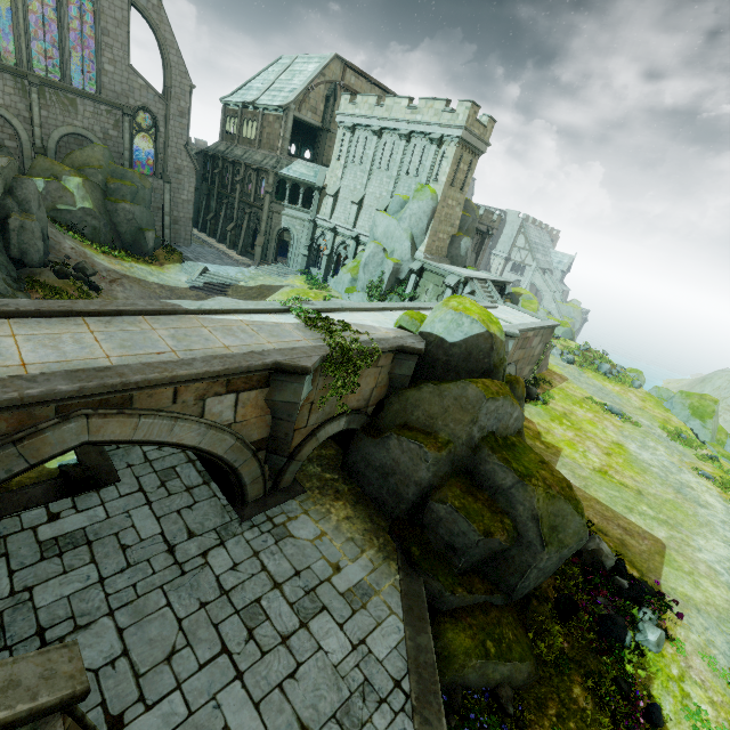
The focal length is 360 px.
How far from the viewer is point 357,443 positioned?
13.2 m

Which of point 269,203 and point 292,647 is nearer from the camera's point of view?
point 292,647

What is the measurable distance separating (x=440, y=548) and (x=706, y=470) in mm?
21740

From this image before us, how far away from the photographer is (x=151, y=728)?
6.37m

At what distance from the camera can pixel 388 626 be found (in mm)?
9008

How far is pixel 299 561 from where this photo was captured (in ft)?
32.6

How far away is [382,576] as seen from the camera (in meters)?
10.2

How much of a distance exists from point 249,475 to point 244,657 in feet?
13.4

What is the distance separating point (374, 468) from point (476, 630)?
17.2 ft

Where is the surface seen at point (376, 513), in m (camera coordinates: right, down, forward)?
(0.40, 4.98, 12.20)

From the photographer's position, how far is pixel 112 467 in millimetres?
10992

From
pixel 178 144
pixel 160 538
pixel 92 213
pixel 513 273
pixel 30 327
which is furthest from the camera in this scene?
pixel 513 273

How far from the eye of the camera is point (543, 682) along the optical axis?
9758 mm

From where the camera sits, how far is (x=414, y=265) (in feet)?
94.5

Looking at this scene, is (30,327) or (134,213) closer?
(30,327)

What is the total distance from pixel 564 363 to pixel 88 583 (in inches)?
1484

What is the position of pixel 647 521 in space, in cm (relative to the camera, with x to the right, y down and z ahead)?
(1215, 675, 1571)

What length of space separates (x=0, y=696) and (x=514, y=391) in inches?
569

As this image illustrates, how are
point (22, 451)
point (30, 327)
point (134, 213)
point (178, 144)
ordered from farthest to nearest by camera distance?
point (178, 144)
point (134, 213)
point (30, 327)
point (22, 451)

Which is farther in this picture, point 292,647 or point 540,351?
point 540,351

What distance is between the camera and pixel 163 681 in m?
6.96

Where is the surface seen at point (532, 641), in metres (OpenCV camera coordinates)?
(4.75, 7.86, 10.38)

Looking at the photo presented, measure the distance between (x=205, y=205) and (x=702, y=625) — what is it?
2052 inches
